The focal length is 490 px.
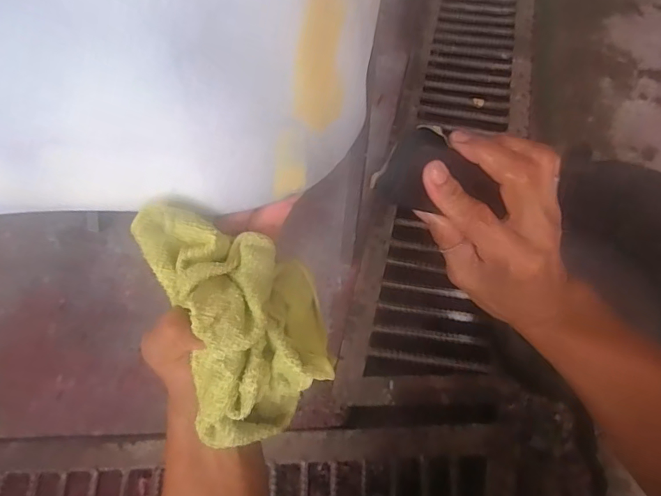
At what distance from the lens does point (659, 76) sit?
1196 mm

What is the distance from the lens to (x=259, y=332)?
25.9cm

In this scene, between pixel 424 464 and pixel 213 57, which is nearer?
pixel 213 57

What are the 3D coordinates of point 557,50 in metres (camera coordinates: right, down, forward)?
(0.604, -0.523, 1.281)

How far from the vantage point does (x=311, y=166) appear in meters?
0.29

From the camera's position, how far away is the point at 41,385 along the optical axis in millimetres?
889

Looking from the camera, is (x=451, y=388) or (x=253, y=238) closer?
(x=253, y=238)

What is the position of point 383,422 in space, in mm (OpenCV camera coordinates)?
(105, 343, 957)

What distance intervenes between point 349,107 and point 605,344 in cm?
24.1

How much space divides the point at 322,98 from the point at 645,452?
30.3 centimetres

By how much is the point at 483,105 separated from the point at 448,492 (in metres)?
0.88

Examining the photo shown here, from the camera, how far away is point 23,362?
2.978ft

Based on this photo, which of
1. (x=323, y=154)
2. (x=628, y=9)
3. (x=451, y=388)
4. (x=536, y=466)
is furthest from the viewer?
(x=628, y=9)

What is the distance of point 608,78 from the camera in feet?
3.91

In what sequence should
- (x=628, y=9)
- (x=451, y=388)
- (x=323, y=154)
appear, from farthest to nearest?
(x=628, y=9), (x=451, y=388), (x=323, y=154)

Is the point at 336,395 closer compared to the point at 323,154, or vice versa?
the point at 323,154

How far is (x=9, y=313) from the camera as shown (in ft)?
3.16

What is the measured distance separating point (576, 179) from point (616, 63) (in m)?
0.72

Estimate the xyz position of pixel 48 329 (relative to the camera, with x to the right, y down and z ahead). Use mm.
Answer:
(-527, 153, 936)

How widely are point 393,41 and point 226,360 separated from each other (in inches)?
49.88

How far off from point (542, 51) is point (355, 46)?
1.22m

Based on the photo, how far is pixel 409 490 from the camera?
0.79 metres

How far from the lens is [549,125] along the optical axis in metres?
1.14
